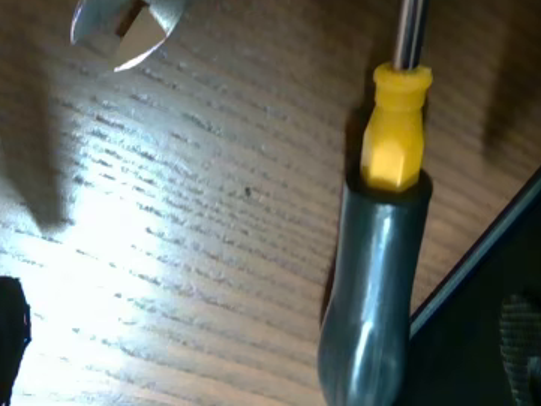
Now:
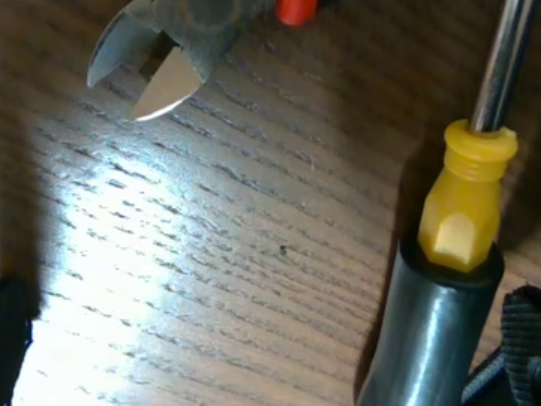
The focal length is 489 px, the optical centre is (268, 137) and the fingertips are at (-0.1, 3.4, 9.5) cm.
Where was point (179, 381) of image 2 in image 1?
[162, 320]
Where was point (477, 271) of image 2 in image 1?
[409, 192]
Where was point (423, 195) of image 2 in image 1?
[361, 132]
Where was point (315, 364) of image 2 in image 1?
[283, 301]
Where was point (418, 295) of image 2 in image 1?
[363, 222]
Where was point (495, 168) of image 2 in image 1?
[416, 99]
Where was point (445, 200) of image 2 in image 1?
[377, 131]
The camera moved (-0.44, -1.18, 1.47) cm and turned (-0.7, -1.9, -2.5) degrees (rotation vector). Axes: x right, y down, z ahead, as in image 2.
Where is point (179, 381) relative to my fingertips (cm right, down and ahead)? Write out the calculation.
In image 1: (162, 320)
Lens distortion: small
With the camera's turn undone = (162, 320) rotated by (0.7, 1.9, 2.5) degrees = (172, 308)
Parallax in y = 308 − 381 = -73 px
Pixels from centre = 308 − 137 = 171 px
Depth = (focal length × move down − pixels from centre × move ahead) ÷ parallax = (489 × (-1.18) − 171 × 1.47) ÷ (-73) = (-577.02 − 251.37) ÷ (-73) = -828.39 ÷ (-73) = 11.3 cm
Right of the camera = (x − centre x) × depth ÷ focal length = (179 − 268) × 11.3 ÷ 489 = -2.1 cm
Down from the camera = (y − centre y) × depth ÷ focal length = (381 − 137) × 11.3 ÷ 489 = 5.6 cm
From the fingertips = (right, down, depth) − fingertips = (-2.1, 5.6, 11.3) − (-0.1, 3.4, 9.5) = (-2.0, 2.2, 1.8) cm
Would closing now pinch that exact spot? no
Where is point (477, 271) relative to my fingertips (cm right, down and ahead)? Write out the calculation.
In image 1: (409, 192)
Lens distortion: small
With the camera's turn undone = (409, 192) rotated by (0.7, 1.9, 2.5) degrees = (424, 193)
Parallax in y = 193 − 271 = -78 px
Pixels from centre = 193 − 137 = 56 px
Depth = (focal length × move down − pixels from centre × move ahead) ÷ parallax = (489 × (-1.18) − 56 × 1.47) ÷ (-78) = (-577.02 − 82.32) ÷ (-78) = -659.34 ÷ (-78) = 8.5 cm
Right of the camera = (x − centre x) × depth ÷ focal length = (477 − 268) × 8.5 ÷ 489 = 3.6 cm
Down from the camera = (y − centre y) × depth ÷ focal length = (271 − 137) × 8.5 ÷ 489 = 2.3 cm
From the fingertips = (right, down, depth) − fingertips = (3.6, 2.3, 8.5) − (-0.1, 3.4, 9.5) = (3.7, -1.1, -1.0) cm
Would closing now pinch that exact spot? maybe
